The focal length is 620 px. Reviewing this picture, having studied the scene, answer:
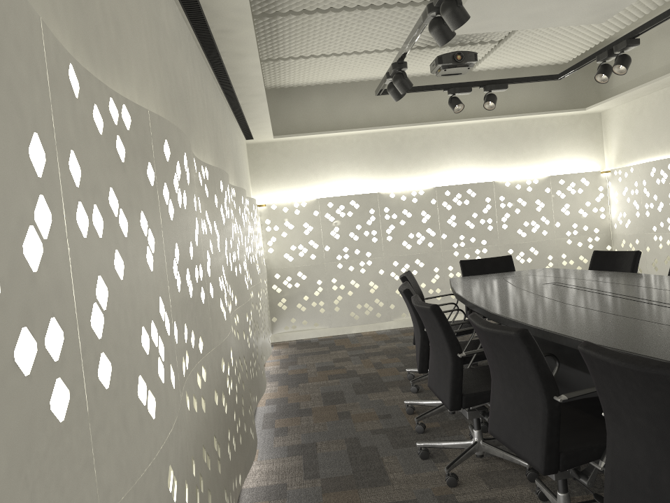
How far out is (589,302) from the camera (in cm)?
279

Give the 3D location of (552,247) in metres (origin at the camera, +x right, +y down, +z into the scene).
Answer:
(2.23, -0.04, 6.35)

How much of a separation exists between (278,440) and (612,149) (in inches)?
190

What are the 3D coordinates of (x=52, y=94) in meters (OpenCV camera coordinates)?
(-0.36, -0.20, 0.80)

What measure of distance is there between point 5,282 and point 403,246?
5706 millimetres

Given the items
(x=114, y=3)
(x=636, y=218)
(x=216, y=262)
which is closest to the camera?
(x=114, y=3)

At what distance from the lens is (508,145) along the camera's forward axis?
21.1 feet

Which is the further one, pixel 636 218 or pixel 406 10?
pixel 636 218

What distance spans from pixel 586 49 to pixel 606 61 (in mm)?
1743

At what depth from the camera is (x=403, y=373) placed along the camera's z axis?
4.49 meters

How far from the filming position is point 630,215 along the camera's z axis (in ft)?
19.7

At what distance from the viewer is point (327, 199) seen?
6.17m

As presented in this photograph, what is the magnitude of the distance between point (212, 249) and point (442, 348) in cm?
105

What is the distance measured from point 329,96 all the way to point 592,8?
325cm

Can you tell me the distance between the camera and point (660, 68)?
5420 millimetres

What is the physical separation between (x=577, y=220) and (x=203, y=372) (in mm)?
5232

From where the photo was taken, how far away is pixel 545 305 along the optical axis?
9.30 feet

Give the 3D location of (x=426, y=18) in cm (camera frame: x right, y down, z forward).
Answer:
(42, -107, 286)

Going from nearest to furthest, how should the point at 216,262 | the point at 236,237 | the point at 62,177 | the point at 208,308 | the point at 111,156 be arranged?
1. the point at 62,177
2. the point at 111,156
3. the point at 208,308
4. the point at 216,262
5. the point at 236,237

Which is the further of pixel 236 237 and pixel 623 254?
pixel 623 254

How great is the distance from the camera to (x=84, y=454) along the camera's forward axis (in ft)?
2.56

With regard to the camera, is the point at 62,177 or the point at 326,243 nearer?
the point at 62,177

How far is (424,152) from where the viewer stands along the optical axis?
6373 millimetres
